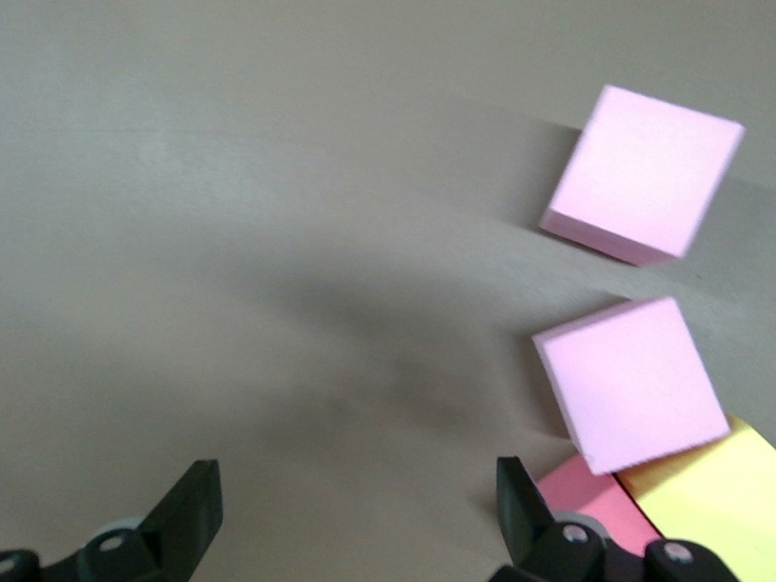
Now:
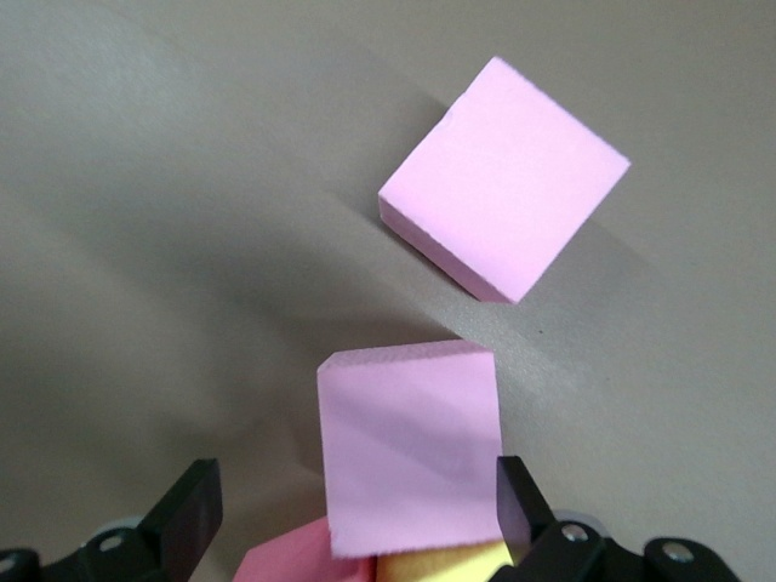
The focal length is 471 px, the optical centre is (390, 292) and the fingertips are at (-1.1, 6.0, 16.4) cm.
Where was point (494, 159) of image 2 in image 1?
[630, 157]
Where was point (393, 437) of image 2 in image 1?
[614, 378]
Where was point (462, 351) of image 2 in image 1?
[649, 302]
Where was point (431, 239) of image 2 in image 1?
[596, 228]
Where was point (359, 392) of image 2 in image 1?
[577, 352]
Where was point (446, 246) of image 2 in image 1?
[611, 230]
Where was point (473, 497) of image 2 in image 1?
[691, 409]
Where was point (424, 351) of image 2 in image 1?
[619, 310]
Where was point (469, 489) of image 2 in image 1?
[686, 403]
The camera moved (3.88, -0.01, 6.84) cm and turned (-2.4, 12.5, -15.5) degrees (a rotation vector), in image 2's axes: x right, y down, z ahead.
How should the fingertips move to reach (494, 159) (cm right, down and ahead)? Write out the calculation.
Match in image 1: (630, 157)
Lens distortion: too large to triangulate
Depth by eye ≈ 15.7 cm
Right of the camera = (x - centre x) × depth / focal length = (494 - 390) × 15.7 / 471 = 3.5 cm
Down from the camera = (y - centre y) × depth / focal length = (159 - 292) × 15.7 / 471 = -4.4 cm
From the fingertips = (right, down, depth) - fingertips = (3.5, -4.4, 15.7) - (-1.1, 6.0, 16.4) = (4.6, -10.4, -0.7) cm
Would closing now pinch that exact spot? no
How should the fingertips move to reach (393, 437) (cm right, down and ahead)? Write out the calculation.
Match in image 1: (614, 378)
Lens distortion: small
With the camera's turn undone = (614, 378) rotated by (2.4, -12.5, 15.5) degrees = (473, 392)
Disparity in x = 473 - 393 = 80 px
Pixels from centre = 473 - 390 = 83 px
Depth = (focal length × move right - pixels from centre × move ahead) / disparity = (471 × 3.88 - 83 × 6.84) / 80 = (1827.48 - 567.72) / 80 = 1259.76 / 80 = 15.7 cm
Right of the camera = (x - centre x) × depth / focal length = (393 - 390) × 15.7 / 471 = 0.1 cm
Down from the camera = (y - centre y) × depth / focal length = (437 - 292) × 15.7 / 471 = 4.8 cm
From the fingertips = (right, down, depth) - fingertips = (0.1, 4.8, 15.7) - (-1.1, 6.0, 16.4) = (1.2, -1.2, -0.7) cm
Would closing now pinch that exact spot? maybe
